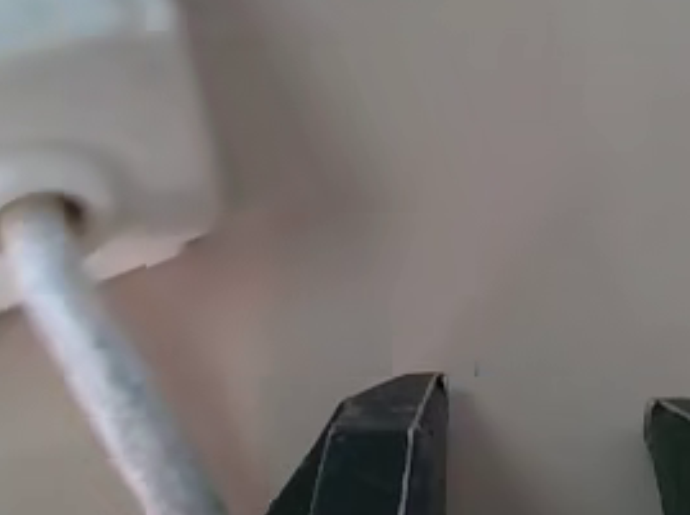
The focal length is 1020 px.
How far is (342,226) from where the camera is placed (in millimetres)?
121

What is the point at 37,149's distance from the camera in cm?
10.3

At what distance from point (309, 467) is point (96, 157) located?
4.5 centimetres

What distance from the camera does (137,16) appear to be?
0.103m

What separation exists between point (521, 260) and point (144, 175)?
43 millimetres

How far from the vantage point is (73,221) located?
0.104m

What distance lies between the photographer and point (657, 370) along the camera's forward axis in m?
0.105

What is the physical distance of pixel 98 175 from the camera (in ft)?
0.343

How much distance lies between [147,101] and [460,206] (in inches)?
1.55

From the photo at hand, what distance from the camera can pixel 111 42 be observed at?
10.2cm

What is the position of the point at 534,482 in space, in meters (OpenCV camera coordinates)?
(0.019, 0.023, 0.101)

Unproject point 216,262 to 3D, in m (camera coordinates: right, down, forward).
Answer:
(-0.014, 0.001, 0.118)

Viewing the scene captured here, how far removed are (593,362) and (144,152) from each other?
51 mm

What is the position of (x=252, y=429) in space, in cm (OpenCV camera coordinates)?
(-0.9, 1.7, 10.3)

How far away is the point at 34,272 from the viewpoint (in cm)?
9.8

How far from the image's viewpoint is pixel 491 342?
11.0 cm

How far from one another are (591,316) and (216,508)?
0.160 ft

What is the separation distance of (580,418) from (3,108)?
65 mm
